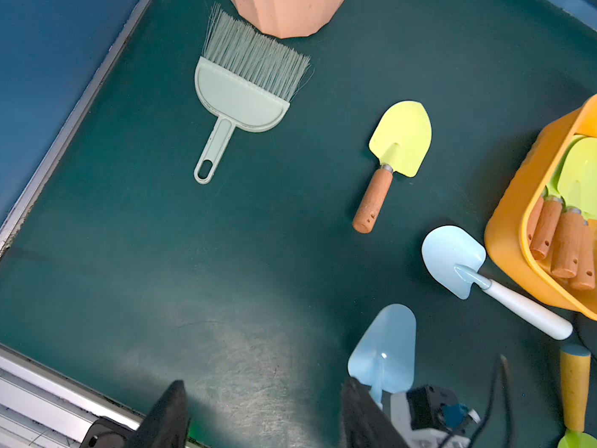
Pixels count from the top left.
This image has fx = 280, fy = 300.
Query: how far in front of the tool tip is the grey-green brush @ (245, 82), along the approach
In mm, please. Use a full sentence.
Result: The approach depth from the fingertips to the grey-green brush @ (245, 82) is about 314 millimetres.
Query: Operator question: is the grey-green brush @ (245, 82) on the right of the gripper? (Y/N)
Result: N
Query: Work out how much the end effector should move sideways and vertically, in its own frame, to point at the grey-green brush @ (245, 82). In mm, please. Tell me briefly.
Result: Move 23 millimetres left and 66 millimetres up.
